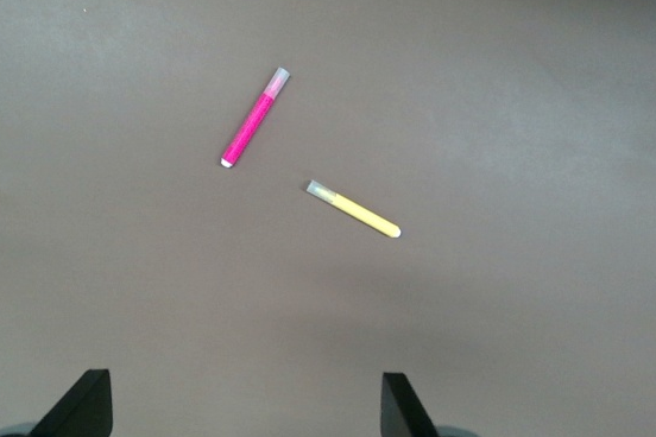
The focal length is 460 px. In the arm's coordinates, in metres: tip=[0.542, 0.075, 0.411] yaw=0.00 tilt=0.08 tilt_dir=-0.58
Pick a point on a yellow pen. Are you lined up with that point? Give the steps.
Yellow pen: pixel (325, 194)
Going straight down, the gripper lands at: (248, 212)
Offset right in the picture ≈ 0.095 m
Offset up in the picture ≈ 0.023 m
Picture right, in the arm's axes = (cos(yaw), sin(yaw)) = (cos(0.00), sin(0.00)) = (1.000, 0.000)
Picture up, in the arm's axes = (-sin(yaw), cos(yaw)) = (0.000, 1.000)
Move = offset right × picture right + offset up × picture up = 0.095 × (1.000, 0.000) + 0.023 × (0.000, 1.000) = (0.095, 0.023) m
Target = tip + move = (0.542, 0.075) + (0.095, 0.023) = (0.637, 0.098) m
Distance to move = √(0.095² + 0.023²) = 0.098 m
Lined up (within 0.02 m)? 0.098 ≥ 0.02, so no
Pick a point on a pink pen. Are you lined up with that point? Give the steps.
Pink pen: pixel (233, 152)
Going straight down, the gripper lands at: (248, 212)
Offset right in the picture ≈ -0.016 m
Offset up in the picture ≈ 0.076 m
Picture right, in the arm's axes = (cos(yaw), sin(yaw)) = (cos(0.00), sin(0.00)) = (1.000, 0.000)
Picture up, in the arm's axes = (-sin(yaw), cos(yaw)) = (0.000, 1.000)
Move = offset right × picture right + offset up × picture up = -0.016 × (1.000, 0.000) + 0.076 × (0.000, 1.000) = (-0.016, 0.076) m
Target = tip + move = (0.542, 0.075) + (-0.016, 0.076) = (0.526, 0.151) m
Distance to move = √((-0.016)² + 0.076²) = 0.078 m
Lined up (within 0.02 m)? 0.078 ≥ 0.02, so no
